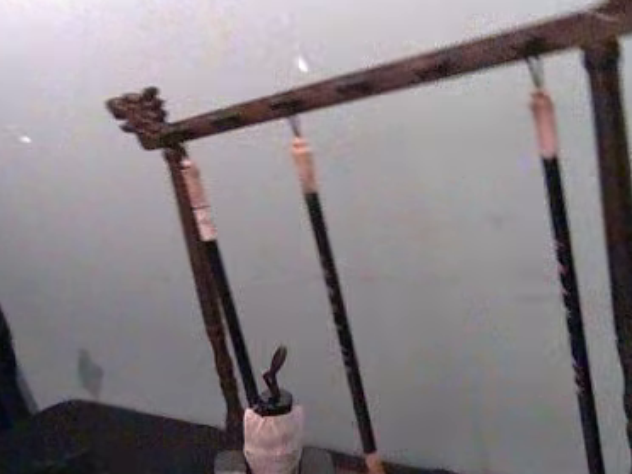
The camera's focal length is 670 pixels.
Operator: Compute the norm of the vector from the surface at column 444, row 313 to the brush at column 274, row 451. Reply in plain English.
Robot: The direct distance between the surface at column 444, row 313 and the brush at column 274, row 451 works out to 0.408 m.
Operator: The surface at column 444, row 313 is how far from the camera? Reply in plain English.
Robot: The surface at column 444, row 313 appears at a camera distance of 0.541 m.
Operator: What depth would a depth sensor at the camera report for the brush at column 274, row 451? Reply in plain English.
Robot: The distance from the camera to the brush at column 274, row 451 comes out to 0.148 m.
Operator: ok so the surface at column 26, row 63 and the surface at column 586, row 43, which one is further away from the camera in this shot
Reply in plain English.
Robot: Between the surface at column 26, row 63 and the surface at column 586, row 43, the one lying at greater depth is the surface at column 26, row 63.
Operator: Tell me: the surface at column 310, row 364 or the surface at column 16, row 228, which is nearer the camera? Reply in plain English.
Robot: When the surface at column 310, row 364 and the surface at column 16, row 228 are compared by distance to the camera, the closer is the surface at column 310, row 364.
